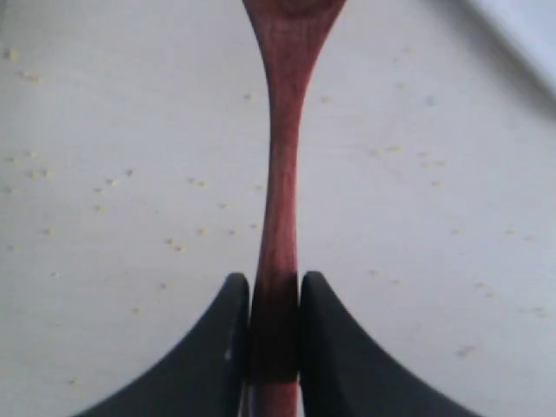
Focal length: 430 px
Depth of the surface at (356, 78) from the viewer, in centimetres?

18.2 cm

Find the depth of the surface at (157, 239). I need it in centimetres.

16.7 cm

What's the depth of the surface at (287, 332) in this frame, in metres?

0.099 m

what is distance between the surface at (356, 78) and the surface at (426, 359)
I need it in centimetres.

12.5 cm

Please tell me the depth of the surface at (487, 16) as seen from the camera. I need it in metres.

0.188 m

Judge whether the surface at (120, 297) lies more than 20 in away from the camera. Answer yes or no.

No

